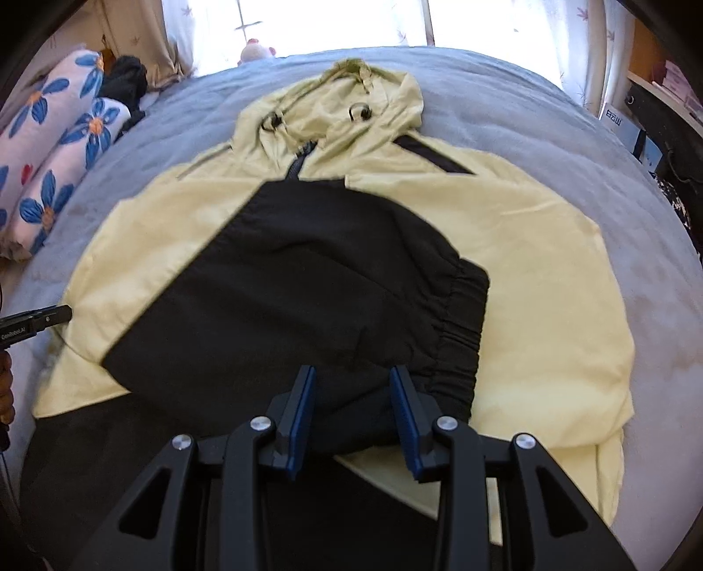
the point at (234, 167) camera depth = 23.4cm.
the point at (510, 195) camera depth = 19.0cm.
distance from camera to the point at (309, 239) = 16.6cm.
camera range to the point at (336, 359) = 13.2cm.
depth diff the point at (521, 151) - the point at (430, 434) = 17.8cm.
